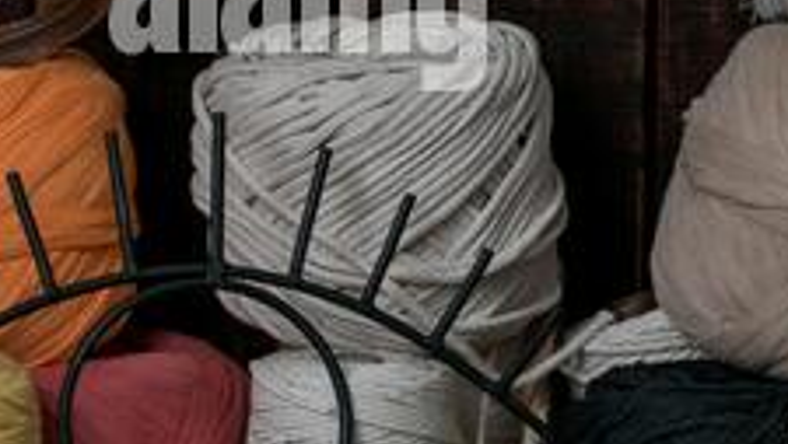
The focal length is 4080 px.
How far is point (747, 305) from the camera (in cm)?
195.6
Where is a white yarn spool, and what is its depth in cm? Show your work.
Position in the image: (386, 166)
Edge pixels: (197, 113), (558, 235)
Span in pixels = sqrt((558 - 197)^2 + (235 - 113)^2) = 381 px
True span ≈ 18.4 cm
Depth = focal length * true span / span in pixels = 4080 * 18.4 / 381 = 197.0 cm
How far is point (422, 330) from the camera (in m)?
1.98
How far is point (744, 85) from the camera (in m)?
2.00
